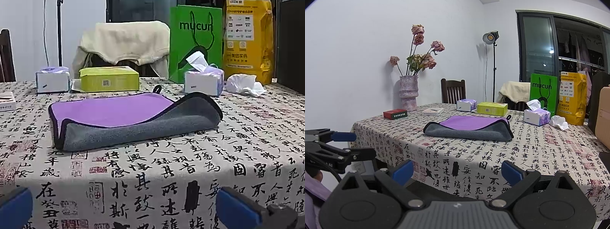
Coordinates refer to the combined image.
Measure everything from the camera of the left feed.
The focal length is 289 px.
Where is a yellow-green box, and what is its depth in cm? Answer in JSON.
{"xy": [109, 79], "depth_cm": 83.1}
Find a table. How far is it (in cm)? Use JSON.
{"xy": [165, 170], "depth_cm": 35.2}
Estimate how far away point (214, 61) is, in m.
0.97
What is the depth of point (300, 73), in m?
0.83
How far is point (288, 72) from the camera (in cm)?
92.2
